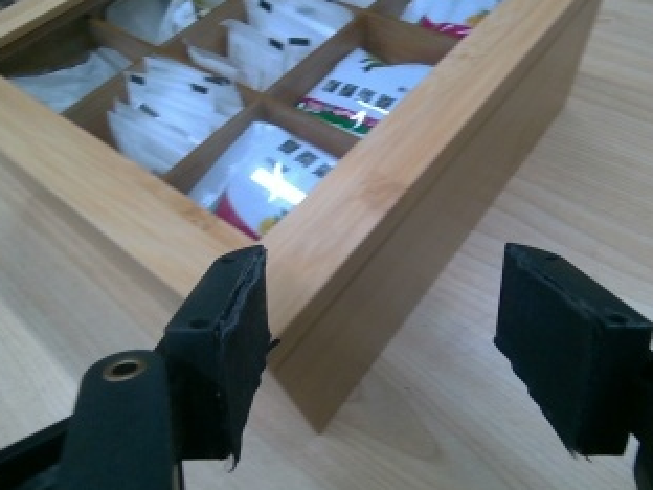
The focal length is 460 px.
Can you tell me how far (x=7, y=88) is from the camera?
0.184m

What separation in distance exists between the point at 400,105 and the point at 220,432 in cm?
11.6

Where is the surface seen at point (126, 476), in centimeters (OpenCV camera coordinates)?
(-2.1, 2.5, 4.9)

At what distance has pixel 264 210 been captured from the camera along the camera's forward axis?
159mm

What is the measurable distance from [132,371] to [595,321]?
0.225 feet

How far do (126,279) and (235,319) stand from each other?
183 mm

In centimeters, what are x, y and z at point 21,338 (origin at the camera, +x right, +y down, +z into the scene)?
(-14.6, 4.5, 22.3)

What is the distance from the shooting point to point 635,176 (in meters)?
0.225

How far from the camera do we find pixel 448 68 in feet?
0.516

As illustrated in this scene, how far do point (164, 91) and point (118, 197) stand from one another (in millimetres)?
71

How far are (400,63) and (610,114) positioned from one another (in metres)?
0.139

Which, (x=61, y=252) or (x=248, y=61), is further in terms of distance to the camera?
(x=61, y=252)

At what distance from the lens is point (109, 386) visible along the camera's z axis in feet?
0.204

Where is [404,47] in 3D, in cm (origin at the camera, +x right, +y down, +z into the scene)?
(3.5, -8.8, 20.1)

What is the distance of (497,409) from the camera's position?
0.174 m

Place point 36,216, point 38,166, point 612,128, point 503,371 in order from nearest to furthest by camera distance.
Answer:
1. point 38,166
2. point 503,371
3. point 612,128
4. point 36,216

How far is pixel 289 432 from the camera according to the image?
0.180 m

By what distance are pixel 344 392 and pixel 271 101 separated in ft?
0.386

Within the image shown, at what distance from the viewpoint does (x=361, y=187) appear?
0.132 metres

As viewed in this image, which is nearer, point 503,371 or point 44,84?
point 503,371

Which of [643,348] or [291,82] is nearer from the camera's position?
[643,348]

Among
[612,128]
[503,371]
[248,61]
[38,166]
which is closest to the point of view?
[38,166]

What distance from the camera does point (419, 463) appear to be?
0.167m
